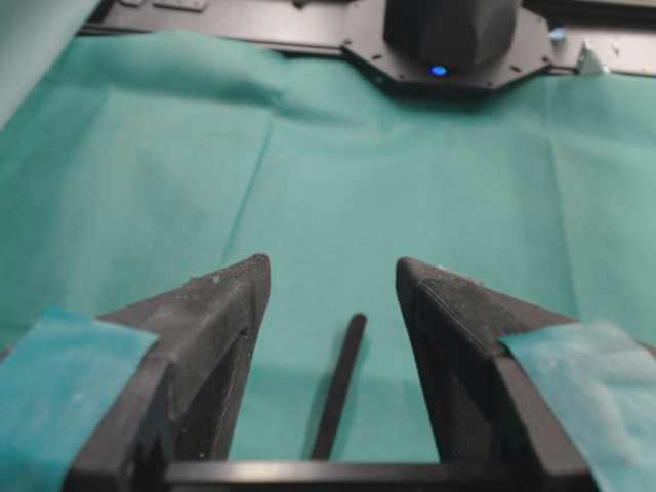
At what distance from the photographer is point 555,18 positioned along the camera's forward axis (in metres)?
0.704

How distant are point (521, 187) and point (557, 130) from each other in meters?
0.090

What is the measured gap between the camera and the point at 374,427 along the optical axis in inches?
13.41

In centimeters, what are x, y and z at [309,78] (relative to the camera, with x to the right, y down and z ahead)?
(-0.8, -15.0, 60.2)

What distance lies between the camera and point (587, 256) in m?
0.438

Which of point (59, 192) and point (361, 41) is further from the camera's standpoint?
point (361, 41)

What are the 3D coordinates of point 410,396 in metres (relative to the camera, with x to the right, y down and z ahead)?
(0.050, 0.084, 0.355)

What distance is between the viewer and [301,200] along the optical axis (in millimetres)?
477

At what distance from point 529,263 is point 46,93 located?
1.437 feet

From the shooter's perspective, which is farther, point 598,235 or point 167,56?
point 167,56

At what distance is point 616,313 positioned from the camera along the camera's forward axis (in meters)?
0.400

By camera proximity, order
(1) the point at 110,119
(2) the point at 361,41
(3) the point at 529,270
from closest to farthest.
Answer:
(3) the point at 529,270 → (1) the point at 110,119 → (2) the point at 361,41

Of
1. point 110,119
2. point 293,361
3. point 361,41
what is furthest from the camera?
point 361,41

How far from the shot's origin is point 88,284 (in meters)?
0.413

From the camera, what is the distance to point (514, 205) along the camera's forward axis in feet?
1.569

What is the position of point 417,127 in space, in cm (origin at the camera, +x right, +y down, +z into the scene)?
(8.4, -9.6, 55.1)

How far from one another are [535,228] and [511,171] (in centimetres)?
6.7

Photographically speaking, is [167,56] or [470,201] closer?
[470,201]

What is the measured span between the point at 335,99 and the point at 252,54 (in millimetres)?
99

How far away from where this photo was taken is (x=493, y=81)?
57.4cm

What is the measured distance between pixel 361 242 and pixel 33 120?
0.309 meters

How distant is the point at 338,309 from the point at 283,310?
0.034 metres

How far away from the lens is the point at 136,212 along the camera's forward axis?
0.464 metres
